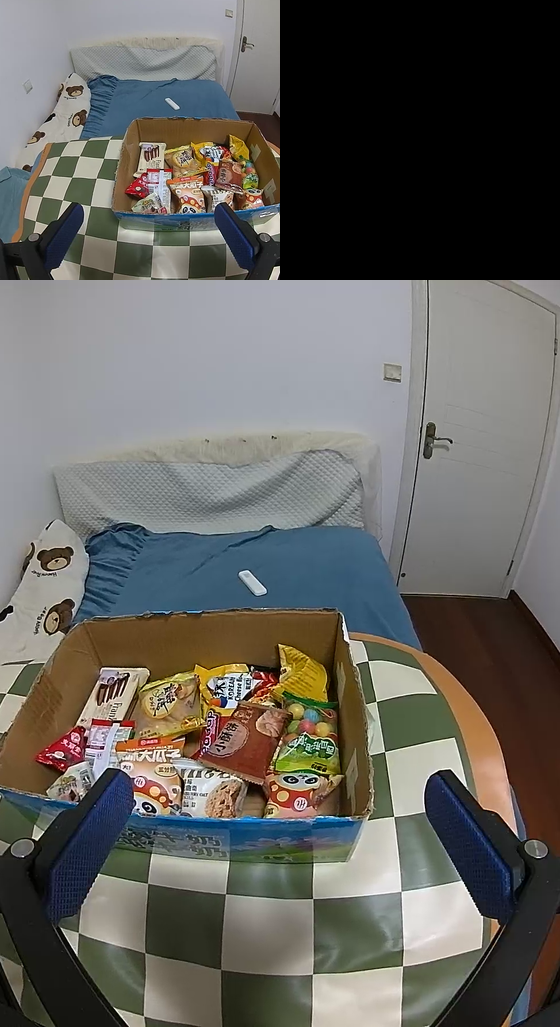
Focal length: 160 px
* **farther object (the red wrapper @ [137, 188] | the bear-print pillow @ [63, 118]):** bear-print pillow
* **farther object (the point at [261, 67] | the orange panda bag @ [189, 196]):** point at [261, 67]
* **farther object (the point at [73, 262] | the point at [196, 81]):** point at [196, 81]
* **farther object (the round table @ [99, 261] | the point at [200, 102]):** point at [200, 102]
